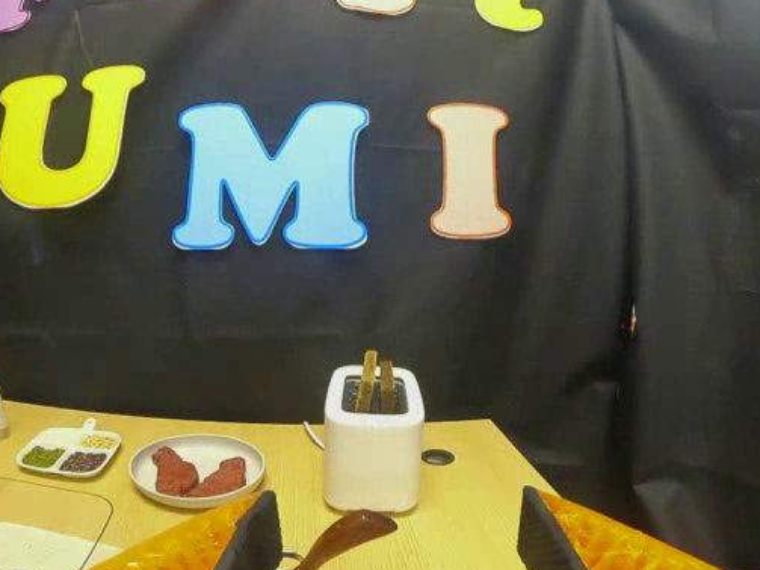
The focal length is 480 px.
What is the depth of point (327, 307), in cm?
91.5
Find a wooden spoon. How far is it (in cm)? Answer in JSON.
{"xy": [321, 545], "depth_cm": 29.7}
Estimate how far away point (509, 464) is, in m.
0.72
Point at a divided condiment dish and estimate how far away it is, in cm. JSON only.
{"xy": [68, 451], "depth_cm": 61.6}
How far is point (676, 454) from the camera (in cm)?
83.7
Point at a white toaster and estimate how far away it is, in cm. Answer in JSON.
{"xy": [372, 446], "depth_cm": 56.3}
